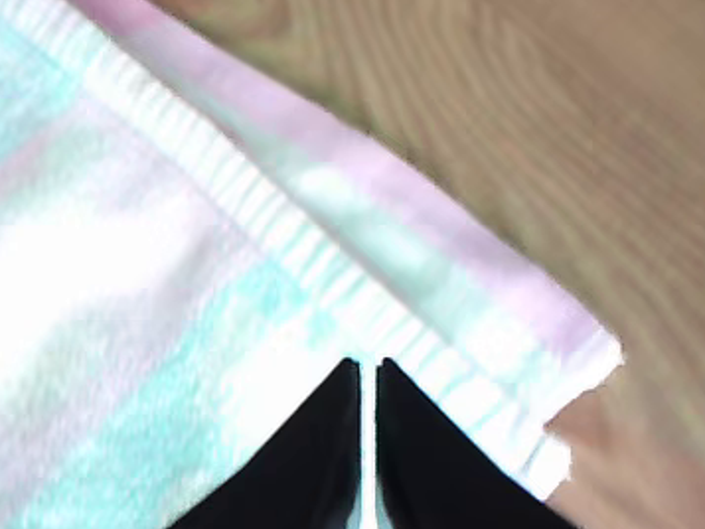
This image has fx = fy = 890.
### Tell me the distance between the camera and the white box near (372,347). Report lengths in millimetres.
not found

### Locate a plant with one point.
not in the image

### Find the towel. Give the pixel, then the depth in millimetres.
(6,275), 230 millimeters

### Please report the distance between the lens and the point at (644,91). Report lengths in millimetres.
206

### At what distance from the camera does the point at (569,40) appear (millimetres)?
214

